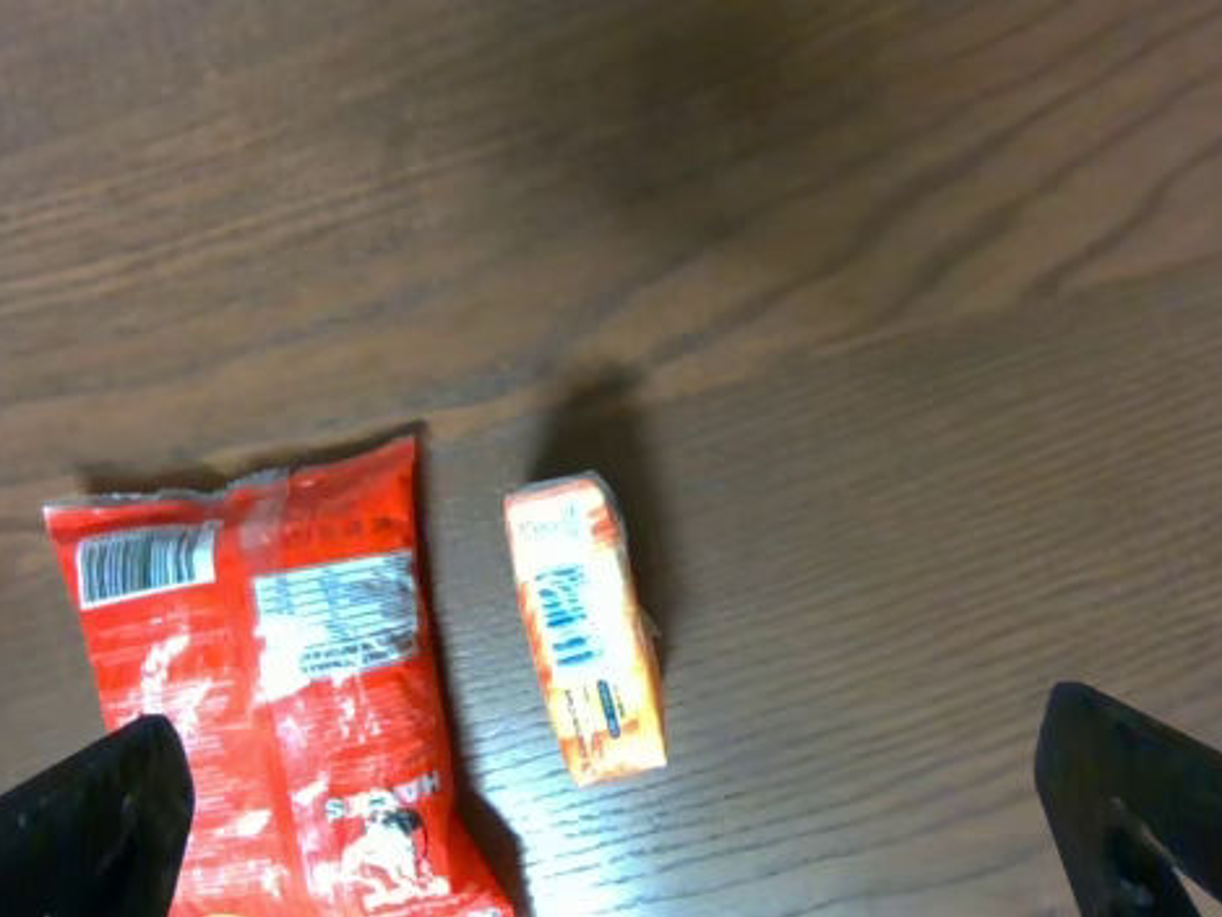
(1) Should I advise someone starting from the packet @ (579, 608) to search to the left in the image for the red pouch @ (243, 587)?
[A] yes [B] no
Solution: [A] yes
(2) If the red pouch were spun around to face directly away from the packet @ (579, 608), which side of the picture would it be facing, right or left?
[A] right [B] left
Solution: [B] left
